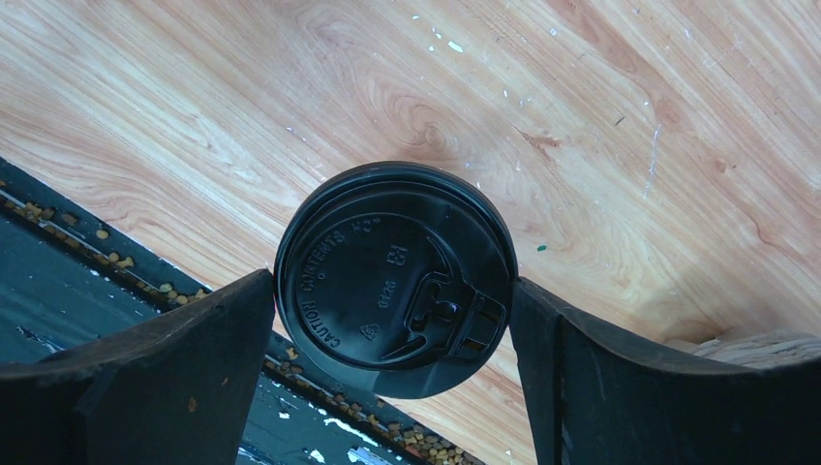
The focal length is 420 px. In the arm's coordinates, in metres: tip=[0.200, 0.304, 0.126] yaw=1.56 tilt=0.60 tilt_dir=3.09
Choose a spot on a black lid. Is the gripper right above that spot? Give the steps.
Black lid: at (397, 268)
Going straight down, the gripper lands at: (389, 280)
Error right in the image ≈ 0.003 m
Error up in the image ≈ 0.008 m
Image right, in the arm's axes = (cos(yaw), sin(yaw)) = (cos(1.56), sin(1.56)) = (0.011, 1.000)
Image up, in the arm's axes = (-sin(yaw), cos(yaw)) = (-1.000, 0.011)
Move = error right · image right + error up · image up = 0.003 · (0.011, 1.000) + 0.008 · (-1.000, 0.011) = (-0.008, 0.003) m
Goal = tip + move = (0.200, 0.304) + (-0.008, 0.003) = (0.192, 0.307) m
Length of the move = √((-0.008)² + 0.003²) = 0.009 m
Lined up (within 0.02 m)? 0.009 < 0.02, so yes
